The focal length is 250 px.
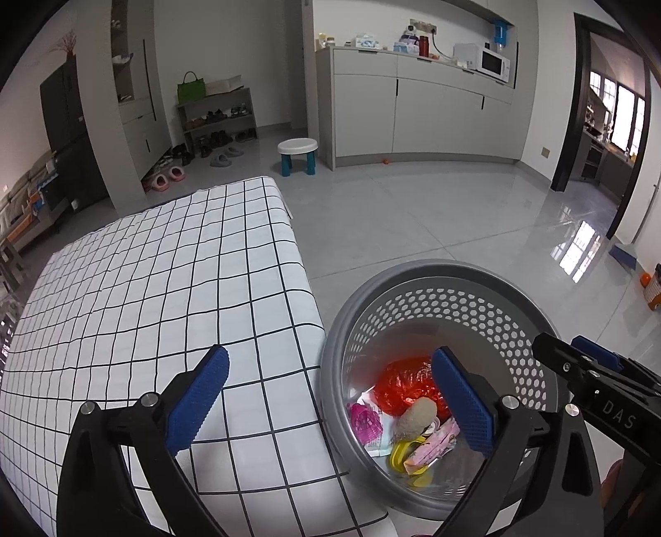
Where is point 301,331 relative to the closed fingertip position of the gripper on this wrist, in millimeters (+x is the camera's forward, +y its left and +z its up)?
(102, 27, -16)

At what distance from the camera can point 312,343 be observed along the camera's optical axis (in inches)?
8.84

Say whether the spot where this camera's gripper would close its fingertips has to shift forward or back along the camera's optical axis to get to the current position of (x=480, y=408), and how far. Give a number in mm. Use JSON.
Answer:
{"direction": "back", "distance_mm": 68}

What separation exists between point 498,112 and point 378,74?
1.204 meters

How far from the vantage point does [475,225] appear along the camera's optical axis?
113.3 centimetres

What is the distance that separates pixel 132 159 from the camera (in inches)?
52.49

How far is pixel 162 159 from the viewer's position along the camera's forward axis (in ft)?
6.452

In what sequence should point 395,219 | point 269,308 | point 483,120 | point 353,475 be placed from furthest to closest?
point 483,120
point 395,219
point 269,308
point 353,475

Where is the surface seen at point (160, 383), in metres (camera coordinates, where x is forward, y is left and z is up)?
(0.192, 0.167, -0.105)

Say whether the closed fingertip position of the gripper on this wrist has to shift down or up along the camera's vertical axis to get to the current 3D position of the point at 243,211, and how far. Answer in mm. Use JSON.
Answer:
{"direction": "up", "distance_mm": 144}

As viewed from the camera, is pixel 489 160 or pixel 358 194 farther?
pixel 489 160

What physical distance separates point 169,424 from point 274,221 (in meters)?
0.346

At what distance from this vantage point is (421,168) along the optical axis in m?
1.622

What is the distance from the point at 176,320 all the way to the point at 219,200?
273 mm

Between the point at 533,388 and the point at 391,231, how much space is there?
95.4 centimetres

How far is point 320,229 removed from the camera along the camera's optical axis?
3.674 ft

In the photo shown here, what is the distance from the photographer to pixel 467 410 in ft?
0.229

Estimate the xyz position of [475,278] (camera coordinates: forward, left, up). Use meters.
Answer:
(0.265, -0.171, -0.002)

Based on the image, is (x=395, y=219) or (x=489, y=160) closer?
(x=395, y=219)

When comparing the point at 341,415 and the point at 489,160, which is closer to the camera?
the point at 341,415

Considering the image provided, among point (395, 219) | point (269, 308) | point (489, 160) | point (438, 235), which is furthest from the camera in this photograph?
point (489, 160)

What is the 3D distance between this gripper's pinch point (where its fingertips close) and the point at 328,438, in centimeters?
9.3

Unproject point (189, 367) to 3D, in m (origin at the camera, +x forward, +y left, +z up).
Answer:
(0.208, 0.137, -0.088)

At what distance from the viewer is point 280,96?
2.279 metres

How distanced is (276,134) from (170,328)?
2718mm

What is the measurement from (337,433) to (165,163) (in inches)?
104.74

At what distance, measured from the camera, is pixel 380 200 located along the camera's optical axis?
4.242 ft
